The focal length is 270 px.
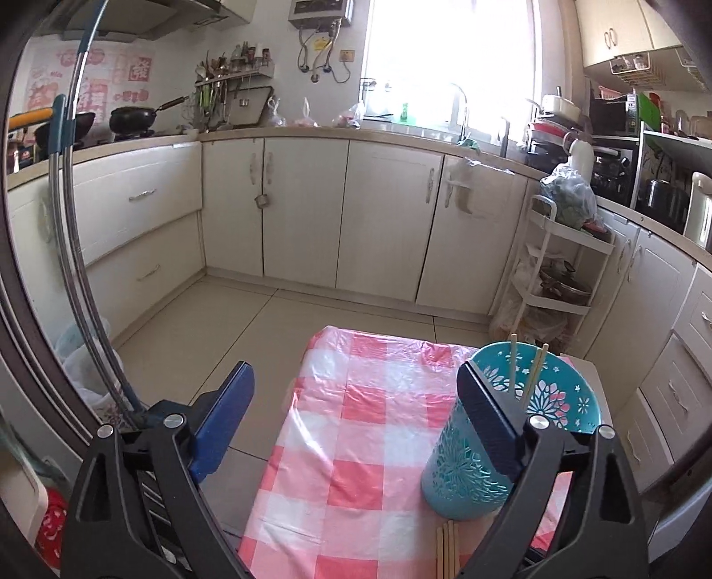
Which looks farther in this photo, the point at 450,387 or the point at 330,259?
the point at 330,259

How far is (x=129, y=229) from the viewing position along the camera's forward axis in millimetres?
741

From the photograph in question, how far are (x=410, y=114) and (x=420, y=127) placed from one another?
0.350 ft

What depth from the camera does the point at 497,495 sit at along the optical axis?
13.9 centimetres

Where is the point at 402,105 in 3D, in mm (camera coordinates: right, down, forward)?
(282, -1071, 1323)

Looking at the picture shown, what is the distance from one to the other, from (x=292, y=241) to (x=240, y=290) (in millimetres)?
384

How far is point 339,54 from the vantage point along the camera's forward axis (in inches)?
45.62

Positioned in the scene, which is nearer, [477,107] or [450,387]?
[450,387]

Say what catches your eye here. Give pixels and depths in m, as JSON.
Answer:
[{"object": "teal cut-out basket", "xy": [467, 468], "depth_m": 0.153}, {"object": "white trolley", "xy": [565, 276], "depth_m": 0.866}, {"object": "pink checked tablecloth", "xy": [356, 446], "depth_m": 0.273}]

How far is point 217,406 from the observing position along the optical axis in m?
0.081

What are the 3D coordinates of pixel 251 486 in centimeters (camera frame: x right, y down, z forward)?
(-26.1, 50.3, 53.0)

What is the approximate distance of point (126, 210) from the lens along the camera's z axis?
27.41 inches

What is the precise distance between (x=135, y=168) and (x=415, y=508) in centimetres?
116.8

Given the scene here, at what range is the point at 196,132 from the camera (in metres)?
1.253

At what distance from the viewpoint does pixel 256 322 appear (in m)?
1.109

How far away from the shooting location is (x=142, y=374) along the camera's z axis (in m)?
0.744

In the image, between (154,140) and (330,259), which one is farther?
(330,259)

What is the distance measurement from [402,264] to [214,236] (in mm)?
933
